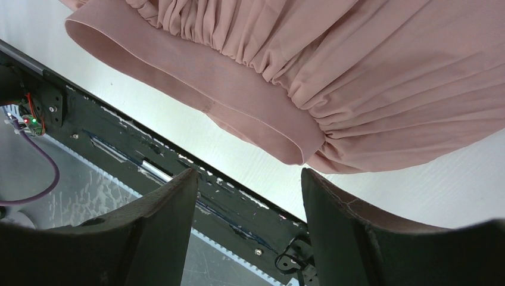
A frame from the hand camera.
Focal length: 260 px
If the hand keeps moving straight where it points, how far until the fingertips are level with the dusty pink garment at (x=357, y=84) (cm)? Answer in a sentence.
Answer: Only counting the approach direction, the dusty pink garment at (x=357, y=84) is forward of the fingertip plane by 10 centimeters.
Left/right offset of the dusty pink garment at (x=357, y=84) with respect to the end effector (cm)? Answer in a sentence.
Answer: The lateral offset of the dusty pink garment at (x=357, y=84) from the gripper fingertips is 9 centimeters to the right.
